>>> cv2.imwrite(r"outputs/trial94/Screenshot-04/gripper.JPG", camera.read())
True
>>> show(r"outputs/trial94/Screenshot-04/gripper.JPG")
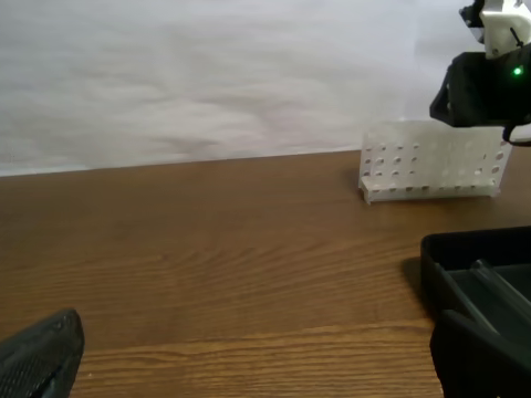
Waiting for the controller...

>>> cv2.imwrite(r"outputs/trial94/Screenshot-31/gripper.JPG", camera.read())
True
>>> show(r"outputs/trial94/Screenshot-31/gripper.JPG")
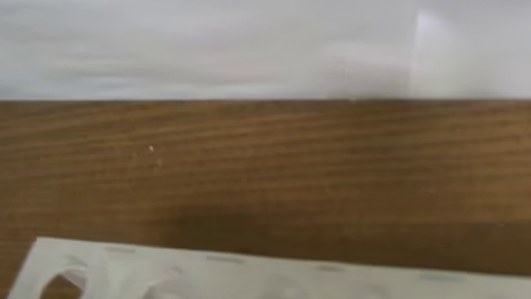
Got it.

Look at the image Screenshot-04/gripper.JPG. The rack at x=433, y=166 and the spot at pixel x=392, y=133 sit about 0.069 meters from each other.
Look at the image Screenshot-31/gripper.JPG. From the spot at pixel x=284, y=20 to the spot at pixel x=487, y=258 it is 0.151 meters.
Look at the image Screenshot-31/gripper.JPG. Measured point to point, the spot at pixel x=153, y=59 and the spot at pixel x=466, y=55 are 0.171 meters apart.
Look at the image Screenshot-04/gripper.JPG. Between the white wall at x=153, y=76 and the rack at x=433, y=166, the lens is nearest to the rack.
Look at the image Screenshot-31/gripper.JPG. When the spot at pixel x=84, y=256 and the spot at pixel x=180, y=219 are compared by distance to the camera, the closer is the spot at pixel x=84, y=256.
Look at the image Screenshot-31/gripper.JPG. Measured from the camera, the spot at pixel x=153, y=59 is 0.287 meters away.
